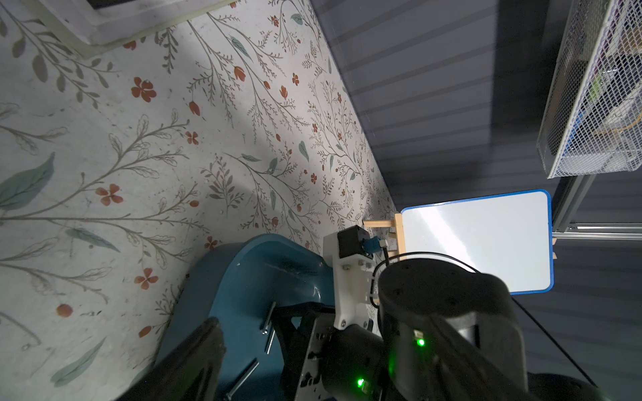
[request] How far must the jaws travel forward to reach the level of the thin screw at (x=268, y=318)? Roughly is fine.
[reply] 11 cm
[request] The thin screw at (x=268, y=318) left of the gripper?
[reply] yes
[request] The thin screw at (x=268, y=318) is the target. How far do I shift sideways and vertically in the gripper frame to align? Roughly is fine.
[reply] left by 6 cm and down by 14 cm
